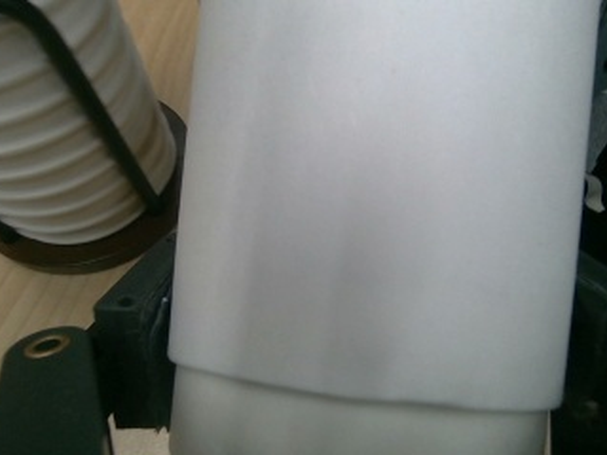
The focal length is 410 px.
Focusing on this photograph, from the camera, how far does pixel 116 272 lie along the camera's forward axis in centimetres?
19.3

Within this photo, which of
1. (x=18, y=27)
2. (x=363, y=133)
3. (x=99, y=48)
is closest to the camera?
(x=363, y=133)

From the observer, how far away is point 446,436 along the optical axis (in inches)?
2.29

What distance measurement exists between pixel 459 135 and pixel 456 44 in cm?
1.2

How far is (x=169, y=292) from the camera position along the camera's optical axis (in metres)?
0.077

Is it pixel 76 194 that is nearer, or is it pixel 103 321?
pixel 103 321

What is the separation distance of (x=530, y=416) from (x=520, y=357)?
0.035 ft

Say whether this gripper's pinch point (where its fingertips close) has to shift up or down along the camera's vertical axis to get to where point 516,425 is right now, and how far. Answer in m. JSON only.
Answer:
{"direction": "down", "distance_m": 0.022}

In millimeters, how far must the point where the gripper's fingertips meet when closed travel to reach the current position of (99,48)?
103

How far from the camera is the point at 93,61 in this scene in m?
0.132

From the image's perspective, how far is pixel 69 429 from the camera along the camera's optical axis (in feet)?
0.165

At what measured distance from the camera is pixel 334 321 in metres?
0.058

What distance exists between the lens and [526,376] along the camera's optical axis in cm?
6.0

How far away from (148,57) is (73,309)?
0.530 ft

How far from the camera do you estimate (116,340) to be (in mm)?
70

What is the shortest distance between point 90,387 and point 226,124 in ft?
0.139

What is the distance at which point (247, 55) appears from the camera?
2.45 inches

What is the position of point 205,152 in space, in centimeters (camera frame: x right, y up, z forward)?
(-1.6, 1.2, 6.7)

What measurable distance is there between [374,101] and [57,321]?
18.2 cm

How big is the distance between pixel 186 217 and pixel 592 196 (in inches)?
14.17

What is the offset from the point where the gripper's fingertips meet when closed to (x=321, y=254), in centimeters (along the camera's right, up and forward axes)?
(-1.0, 0.4, -5.5)

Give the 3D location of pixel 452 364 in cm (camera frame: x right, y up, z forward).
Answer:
(2.1, -1.9, 5.7)

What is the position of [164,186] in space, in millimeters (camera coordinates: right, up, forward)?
(-67, 20, 199)

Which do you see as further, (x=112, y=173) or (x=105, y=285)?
(x=105, y=285)

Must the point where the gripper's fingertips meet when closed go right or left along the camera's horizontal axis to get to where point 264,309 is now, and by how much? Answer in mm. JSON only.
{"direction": "left", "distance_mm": 18}

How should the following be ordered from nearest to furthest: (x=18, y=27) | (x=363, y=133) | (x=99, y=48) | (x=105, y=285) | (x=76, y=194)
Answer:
(x=363, y=133), (x=18, y=27), (x=99, y=48), (x=76, y=194), (x=105, y=285)

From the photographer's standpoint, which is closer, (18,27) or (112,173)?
(18,27)
